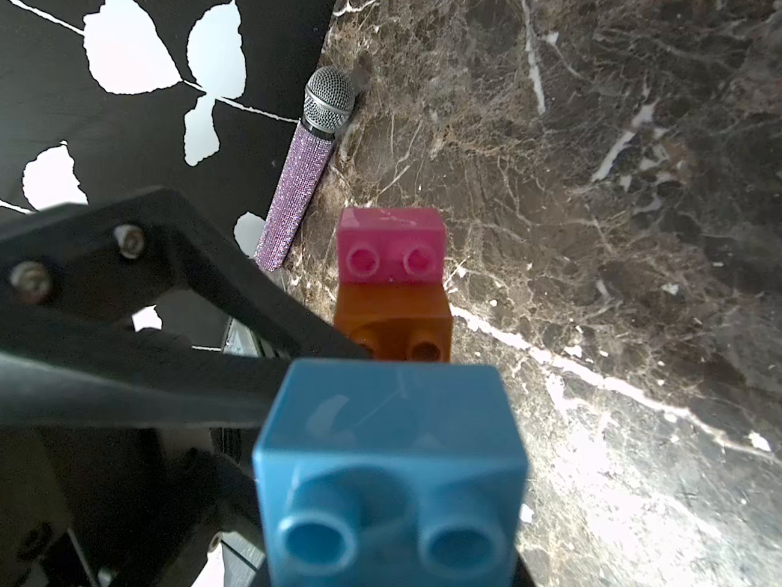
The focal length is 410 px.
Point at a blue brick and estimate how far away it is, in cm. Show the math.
Position in the image: (389, 471)
Endpoints: (258, 495), (523, 495)
Span in the image = 523 - 258 = 265 px
Physical span ≈ 3.2 cm
Distance from the camera = focal length · physical span / span in the image = 410 · 3.2 / 265 = 5.0 cm
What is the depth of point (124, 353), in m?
0.07
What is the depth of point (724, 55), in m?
0.17
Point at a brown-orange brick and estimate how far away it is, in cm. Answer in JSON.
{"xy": [395, 320], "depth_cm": 10.6}
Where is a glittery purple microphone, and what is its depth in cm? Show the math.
Position in the image: (308, 158)
Endpoints: (278, 269), (337, 70)
Span in the image = √((337 - 278)² + (269 - 70)²) = 208 px
Physical span ≈ 22.6 cm
Distance from the camera = focal length · physical span / span in the image = 410 · 22.6 / 208 = 44.5 cm
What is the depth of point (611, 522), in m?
0.18
